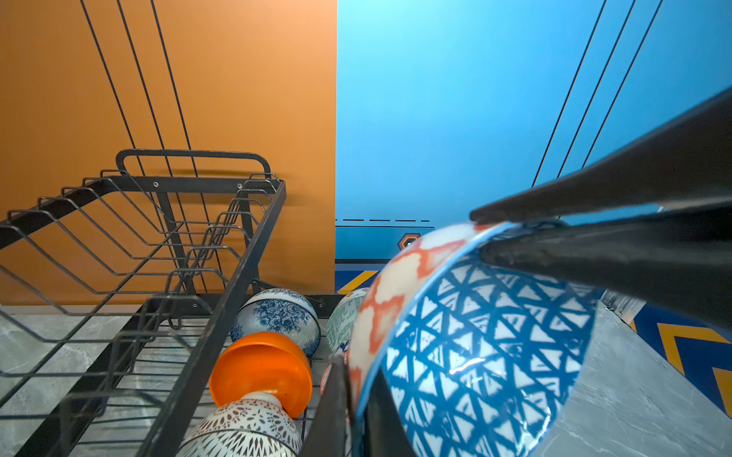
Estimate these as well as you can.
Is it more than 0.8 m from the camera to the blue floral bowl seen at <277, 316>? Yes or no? No
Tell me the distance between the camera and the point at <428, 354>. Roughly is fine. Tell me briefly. 0.13 m, roughly.
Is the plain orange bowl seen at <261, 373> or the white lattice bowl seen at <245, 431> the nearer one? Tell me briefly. Should be the white lattice bowl.
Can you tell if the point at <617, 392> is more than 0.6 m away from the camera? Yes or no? No
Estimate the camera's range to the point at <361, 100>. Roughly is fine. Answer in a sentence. The point at <361, 100> sits about 0.34 m away.
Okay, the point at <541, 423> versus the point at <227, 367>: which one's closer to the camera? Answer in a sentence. It's the point at <541, 423>.
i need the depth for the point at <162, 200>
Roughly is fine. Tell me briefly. 0.31 m.
